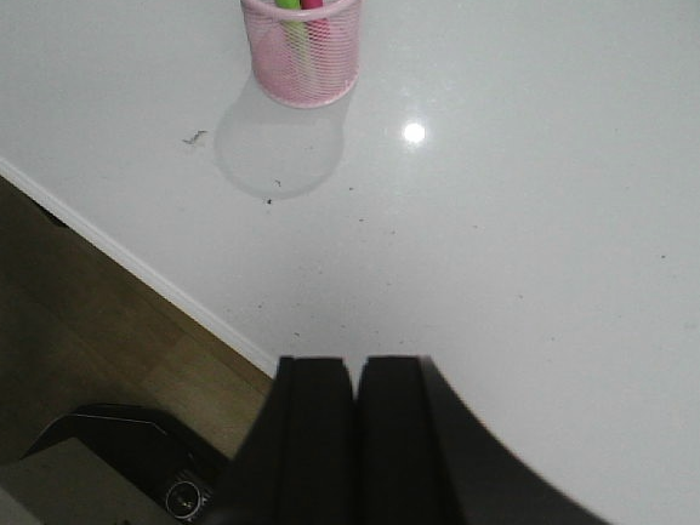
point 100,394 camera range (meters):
1.11
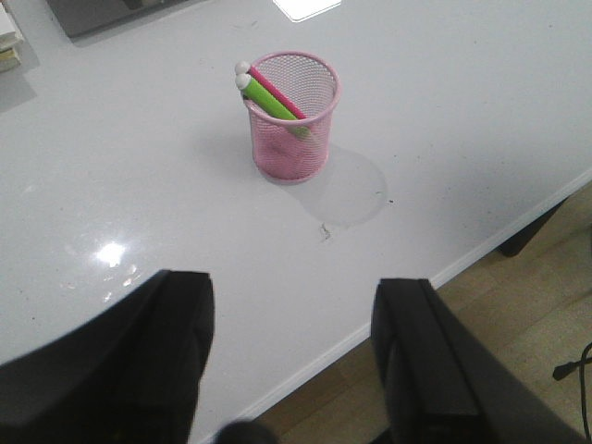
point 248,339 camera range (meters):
0.39
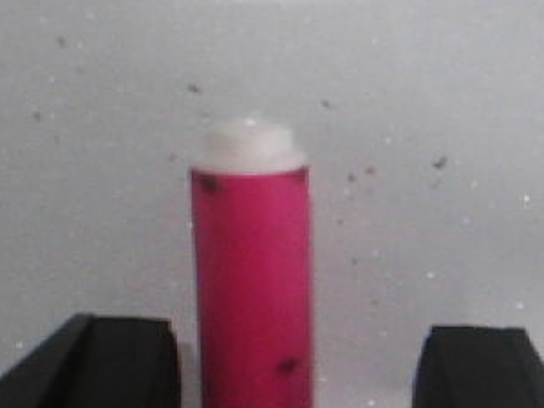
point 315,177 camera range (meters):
0.13
